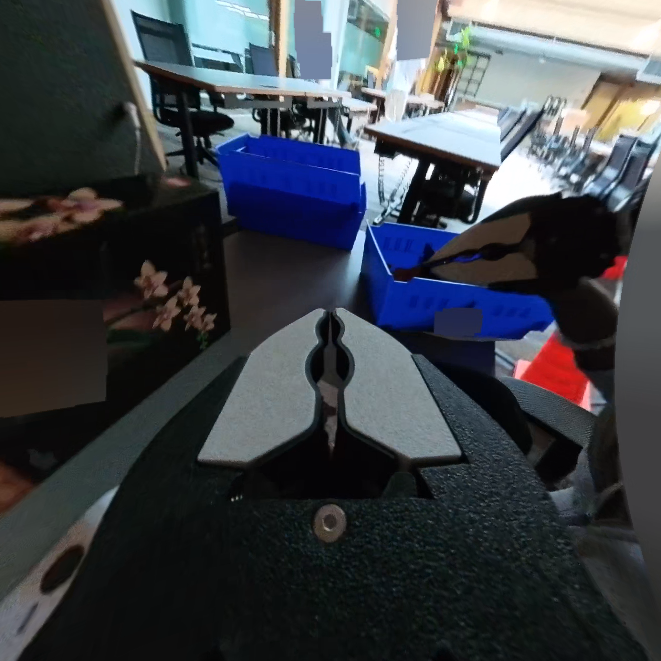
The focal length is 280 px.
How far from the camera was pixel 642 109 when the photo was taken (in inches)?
173.02

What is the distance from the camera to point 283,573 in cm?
4.4

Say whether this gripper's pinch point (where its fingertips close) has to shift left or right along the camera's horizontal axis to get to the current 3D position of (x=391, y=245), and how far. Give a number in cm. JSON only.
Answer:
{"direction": "right", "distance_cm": 12.3}

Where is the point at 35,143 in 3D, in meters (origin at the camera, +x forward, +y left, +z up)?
(0.232, 0.247, 0.157)

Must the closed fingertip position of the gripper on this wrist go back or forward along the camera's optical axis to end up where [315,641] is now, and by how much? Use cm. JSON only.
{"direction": "back", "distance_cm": 10.6}

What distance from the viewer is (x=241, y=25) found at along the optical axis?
167.00 inches

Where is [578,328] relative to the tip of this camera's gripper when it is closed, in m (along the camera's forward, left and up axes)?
(0.179, -0.288, -0.007)

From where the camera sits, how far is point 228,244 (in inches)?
22.66

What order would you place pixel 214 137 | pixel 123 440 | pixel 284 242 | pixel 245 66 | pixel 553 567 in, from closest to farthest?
pixel 553 567 → pixel 123 440 → pixel 284 242 → pixel 214 137 → pixel 245 66

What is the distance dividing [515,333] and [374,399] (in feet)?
1.620

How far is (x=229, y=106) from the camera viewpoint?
77.78 inches

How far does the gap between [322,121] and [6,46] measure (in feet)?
13.923

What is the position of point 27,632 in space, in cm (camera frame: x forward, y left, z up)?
(17.5, 19.1, -19.1)

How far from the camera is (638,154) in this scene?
2.525 metres

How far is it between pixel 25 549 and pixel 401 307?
44.0cm

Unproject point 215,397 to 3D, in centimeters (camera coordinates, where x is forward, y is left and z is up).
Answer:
(8.1, 3.3, -1.9)

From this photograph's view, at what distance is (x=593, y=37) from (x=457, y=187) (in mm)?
5579

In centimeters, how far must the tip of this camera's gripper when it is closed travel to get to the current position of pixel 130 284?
18.7

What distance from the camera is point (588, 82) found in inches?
187.82

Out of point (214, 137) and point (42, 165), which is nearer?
point (42, 165)

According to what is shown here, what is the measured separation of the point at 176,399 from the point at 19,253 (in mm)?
191

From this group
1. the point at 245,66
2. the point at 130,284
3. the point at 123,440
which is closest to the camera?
the point at 130,284

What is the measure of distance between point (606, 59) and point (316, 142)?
5.141 meters

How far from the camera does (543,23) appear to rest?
4.549 meters

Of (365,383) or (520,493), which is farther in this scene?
(365,383)

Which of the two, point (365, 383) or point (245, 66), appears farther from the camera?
point (245, 66)

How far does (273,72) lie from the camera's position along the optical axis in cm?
322.6
